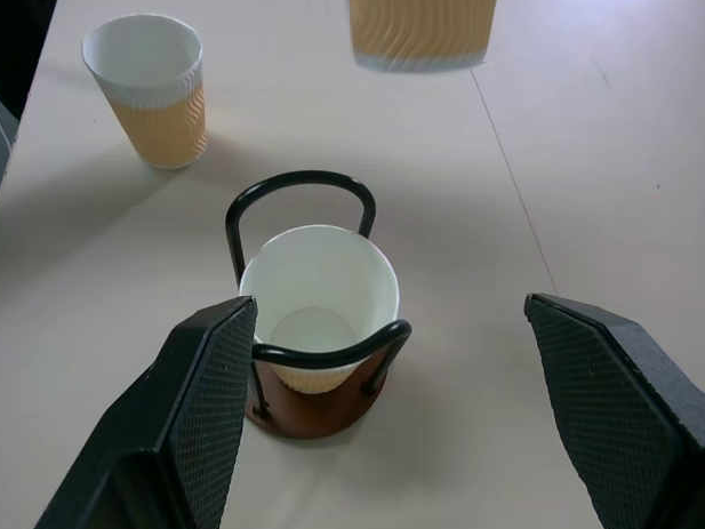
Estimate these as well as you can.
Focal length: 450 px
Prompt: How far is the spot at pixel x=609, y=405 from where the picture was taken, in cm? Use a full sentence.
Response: The camera sees the spot at pixel x=609, y=405 at a depth of 7.3 cm.

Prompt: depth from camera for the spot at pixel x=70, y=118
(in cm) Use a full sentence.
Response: From the viewpoint of this photo, the spot at pixel x=70, y=118 is 35.9 cm away.

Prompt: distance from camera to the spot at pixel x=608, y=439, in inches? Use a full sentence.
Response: Along the camera's viewing axis, the spot at pixel x=608, y=439 is 2.9 in out.

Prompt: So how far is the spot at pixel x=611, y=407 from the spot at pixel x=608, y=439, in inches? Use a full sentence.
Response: The estimated distance from the spot at pixel x=608, y=439 to the spot at pixel x=611, y=407 is 0.2 in.

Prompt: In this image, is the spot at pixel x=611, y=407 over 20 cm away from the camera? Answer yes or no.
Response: No.

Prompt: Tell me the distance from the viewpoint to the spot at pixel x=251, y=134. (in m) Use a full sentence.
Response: The distance between the lens and the spot at pixel x=251, y=134 is 0.375 m.

